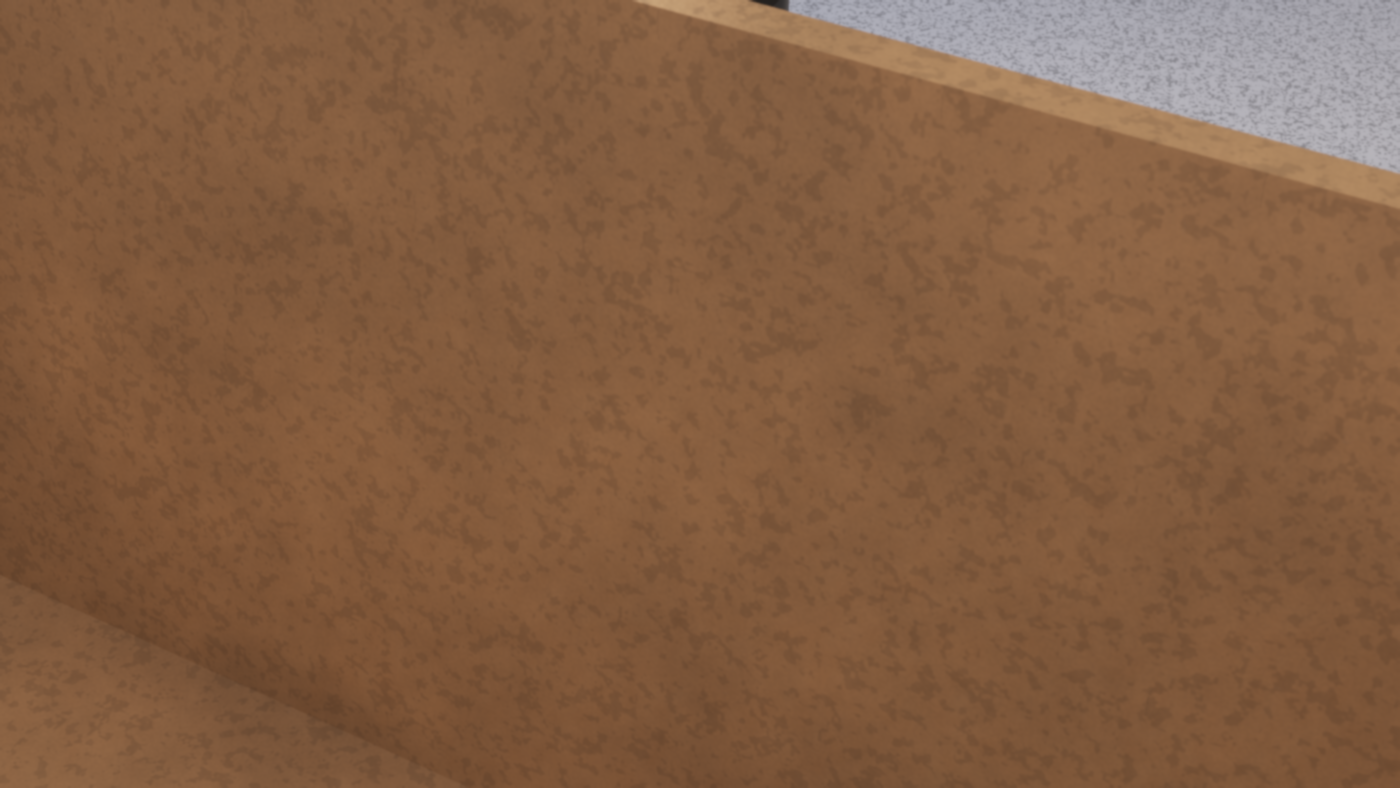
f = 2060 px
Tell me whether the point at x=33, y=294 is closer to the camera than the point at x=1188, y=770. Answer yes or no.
No
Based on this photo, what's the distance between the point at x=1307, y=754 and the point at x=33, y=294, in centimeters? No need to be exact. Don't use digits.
Thirty-one centimetres
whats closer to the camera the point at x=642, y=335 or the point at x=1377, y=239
The point at x=1377, y=239
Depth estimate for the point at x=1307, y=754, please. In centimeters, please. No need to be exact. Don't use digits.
Thirty-seven centimetres
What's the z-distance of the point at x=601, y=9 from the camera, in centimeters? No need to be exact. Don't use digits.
Thirty-seven centimetres
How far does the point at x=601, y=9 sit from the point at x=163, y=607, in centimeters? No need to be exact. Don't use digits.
Twenty-four centimetres
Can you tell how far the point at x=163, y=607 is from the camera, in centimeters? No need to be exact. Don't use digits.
Fifty-three centimetres
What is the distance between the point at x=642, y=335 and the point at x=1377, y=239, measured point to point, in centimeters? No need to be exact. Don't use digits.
Fourteen centimetres
